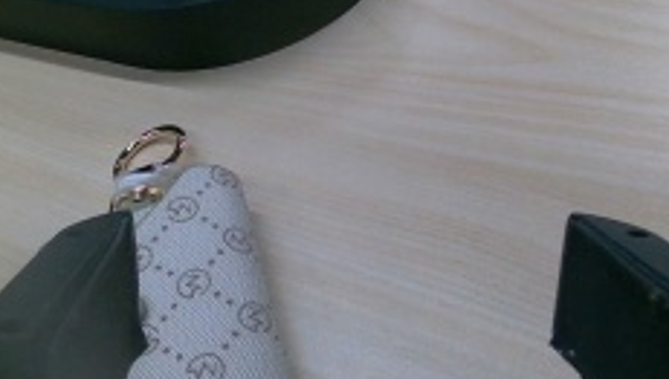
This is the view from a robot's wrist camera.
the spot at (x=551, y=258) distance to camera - 17.2 cm
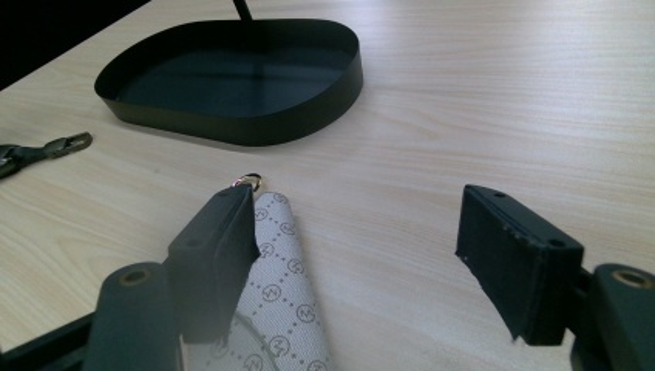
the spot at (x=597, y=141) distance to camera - 20.3 cm
